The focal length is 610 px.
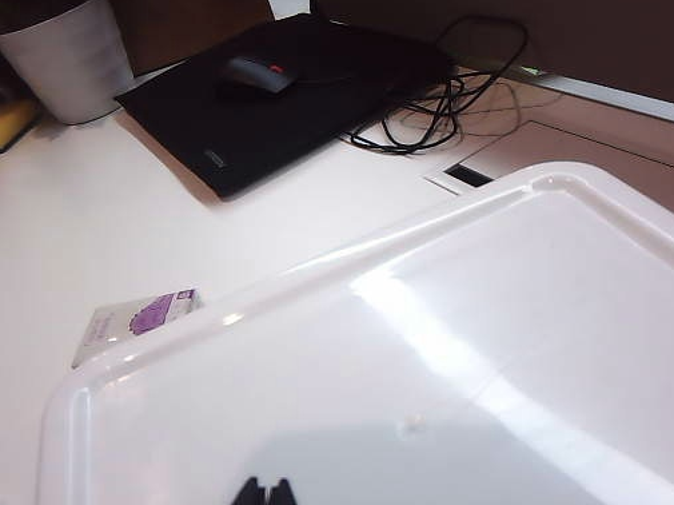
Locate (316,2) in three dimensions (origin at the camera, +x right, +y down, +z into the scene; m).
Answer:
(-0.026, -0.322, 0.792)

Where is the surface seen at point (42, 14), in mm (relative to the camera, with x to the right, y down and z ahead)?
(-352, -284, 731)

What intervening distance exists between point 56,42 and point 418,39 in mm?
434

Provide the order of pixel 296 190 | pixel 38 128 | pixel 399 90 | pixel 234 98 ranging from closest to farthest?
pixel 296 190 → pixel 399 90 → pixel 234 98 → pixel 38 128

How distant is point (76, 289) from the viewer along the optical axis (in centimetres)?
50.0

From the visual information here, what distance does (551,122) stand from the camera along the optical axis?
508 millimetres

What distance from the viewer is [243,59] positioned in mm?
671

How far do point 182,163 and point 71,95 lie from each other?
0.851ft

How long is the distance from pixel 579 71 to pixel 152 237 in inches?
15.04

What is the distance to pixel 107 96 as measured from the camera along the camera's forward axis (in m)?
0.81

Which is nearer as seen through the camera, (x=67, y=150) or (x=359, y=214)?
(x=359, y=214)

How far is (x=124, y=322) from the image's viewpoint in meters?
0.40

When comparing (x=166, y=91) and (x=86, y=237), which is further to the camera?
(x=166, y=91)

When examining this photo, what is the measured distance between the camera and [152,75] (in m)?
0.88

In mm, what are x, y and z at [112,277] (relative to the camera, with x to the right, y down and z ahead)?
(-186, 20, 500)

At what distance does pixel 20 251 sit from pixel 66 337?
17.1 centimetres

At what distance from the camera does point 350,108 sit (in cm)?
58.3

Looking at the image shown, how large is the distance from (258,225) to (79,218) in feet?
0.70

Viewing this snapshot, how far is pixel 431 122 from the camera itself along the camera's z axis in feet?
1.84

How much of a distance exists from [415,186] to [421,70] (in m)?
0.18

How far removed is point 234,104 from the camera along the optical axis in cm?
65.5

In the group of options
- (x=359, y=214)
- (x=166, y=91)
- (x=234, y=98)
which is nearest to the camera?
(x=359, y=214)

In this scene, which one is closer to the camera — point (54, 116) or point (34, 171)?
point (34, 171)
